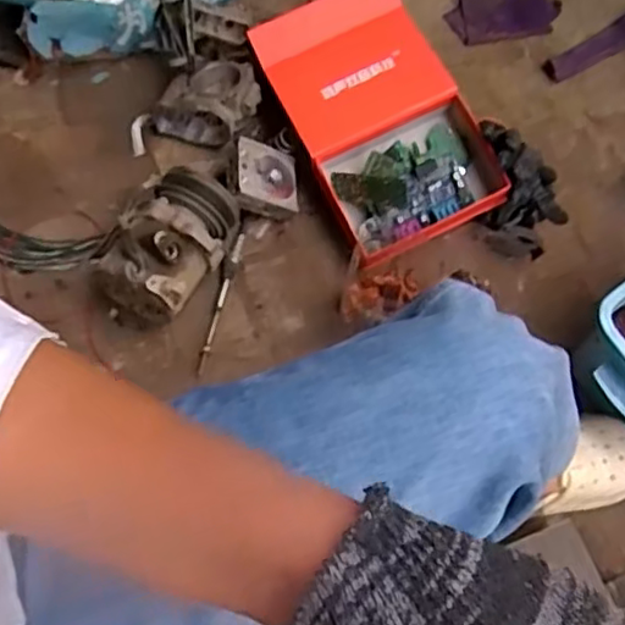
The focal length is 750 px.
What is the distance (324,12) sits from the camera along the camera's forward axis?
97.3cm

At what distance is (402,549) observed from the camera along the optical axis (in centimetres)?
22.2

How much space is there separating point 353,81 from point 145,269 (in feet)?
1.204

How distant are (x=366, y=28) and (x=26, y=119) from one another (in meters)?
0.477

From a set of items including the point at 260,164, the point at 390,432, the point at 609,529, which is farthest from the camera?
the point at 260,164

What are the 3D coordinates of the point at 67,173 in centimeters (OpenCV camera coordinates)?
(-32.4, -18.4, 99.8)

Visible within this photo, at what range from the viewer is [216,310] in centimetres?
93.6

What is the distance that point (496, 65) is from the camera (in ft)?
3.578

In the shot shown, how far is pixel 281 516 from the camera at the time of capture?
241 mm

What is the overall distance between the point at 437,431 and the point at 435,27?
878 millimetres

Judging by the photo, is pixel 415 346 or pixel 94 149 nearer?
pixel 415 346

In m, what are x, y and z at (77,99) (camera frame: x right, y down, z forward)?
(-0.326, -0.296, 1.041)

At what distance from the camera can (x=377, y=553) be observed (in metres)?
0.222

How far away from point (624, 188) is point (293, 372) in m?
0.754

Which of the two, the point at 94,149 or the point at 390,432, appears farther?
the point at 94,149

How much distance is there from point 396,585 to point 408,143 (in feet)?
2.686

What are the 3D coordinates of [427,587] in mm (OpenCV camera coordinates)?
(33, 78, 215)

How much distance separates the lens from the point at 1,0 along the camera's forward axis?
974mm

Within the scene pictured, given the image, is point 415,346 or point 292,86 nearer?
point 415,346

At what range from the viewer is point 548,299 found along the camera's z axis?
938 mm

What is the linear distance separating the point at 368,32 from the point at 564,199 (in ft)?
1.137

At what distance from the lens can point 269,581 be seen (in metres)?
0.245

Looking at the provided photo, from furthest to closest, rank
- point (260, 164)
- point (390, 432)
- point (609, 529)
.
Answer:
point (260, 164)
point (609, 529)
point (390, 432)
